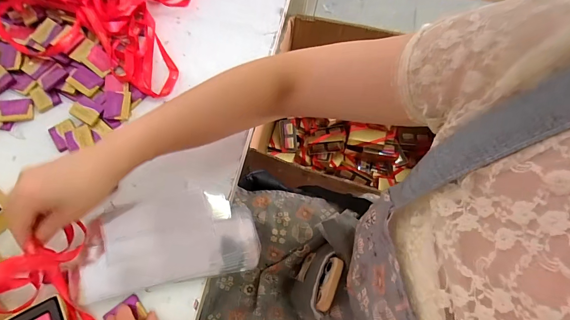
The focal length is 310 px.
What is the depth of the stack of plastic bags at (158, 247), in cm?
36.0
